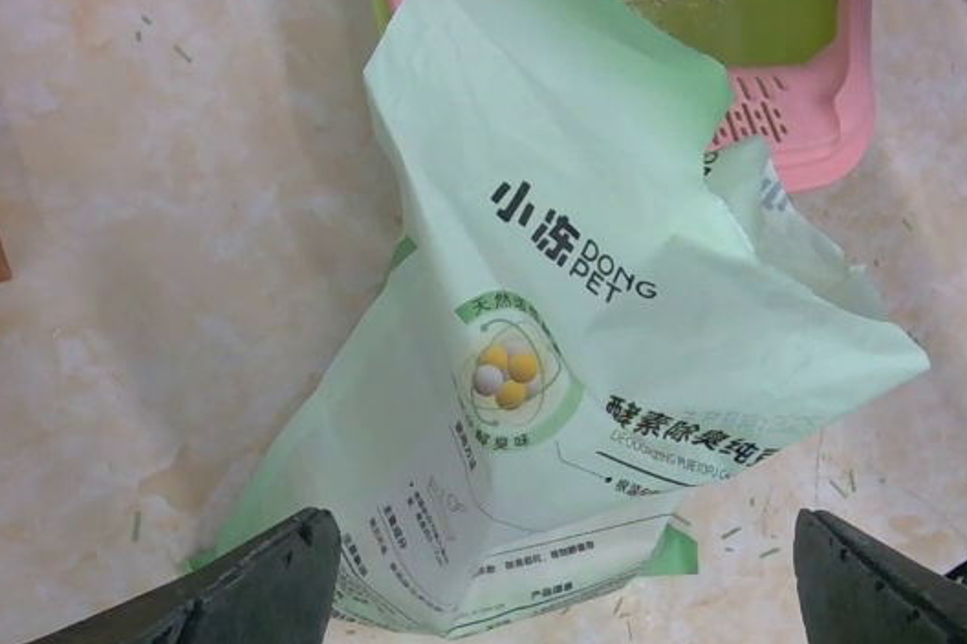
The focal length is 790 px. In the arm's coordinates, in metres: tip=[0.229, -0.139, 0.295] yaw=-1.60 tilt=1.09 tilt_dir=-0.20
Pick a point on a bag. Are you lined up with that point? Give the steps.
Bag: pixel (623, 328)
Going straight down, the gripper lands at: (450, 555)
Offset right in the picture ≈ 0.050 m
Offset up in the picture ≈ 0.073 m
Picture right, in the arm's axes = (cos(yaw), sin(yaw)) = (cos(-1.60), sin(-1.60)) = (-0.029, -1.000)
Picture up, in the arm's axes = (-sin(yaw), cos(yaw)) = (1.000, -0.029)
Move = offset right × picture right + offset up × picture up = 0.050 × (-0.029, -1.000) + 0.073 × (1.000, -0.029) = (0.072, -0.052) m
Target = tip + move = (0.229, -0.139) + (0.072, -0.052) = (0.301, -0.191) m
Distance to move = √(0.072² + (-0.052)²) = 0.089 m
Lined up (within 0.02 m)? 0.089 ≥ 0.02, so no
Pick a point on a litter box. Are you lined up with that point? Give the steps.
Litter box: pixel (801, 107)
Going straight down, the gripper lands at: (450, 555)
Offset right in the picture ≈ 0.194 m
Offset up in the picture ≈ 0.245 m
Picture right, in the arm's axes = (cos(yaw), sin(yaw)) = (cos(-1.60), sin(-1.60)) = (-0.029, -1.000)
Picture up, in the arm's axes = (-sin(yaw), cos(yaw)) = (1.000, -0.029)
Move = offset right × picture right + offset up × picture up = 0.194 × (-0.029, -1.000) + 0.245 × (1.000, -0.029) = (0.239, -0.201) m
Target = tip + move = (0.229, -0.139) + (0.239, -0.201) = (0.468, -0.340) m
Distance to move = √(0.239² + (-0.201)²) = 0.312 m
Lined up (within 0.02 m)? 0.312 ≥ 0.02, so no
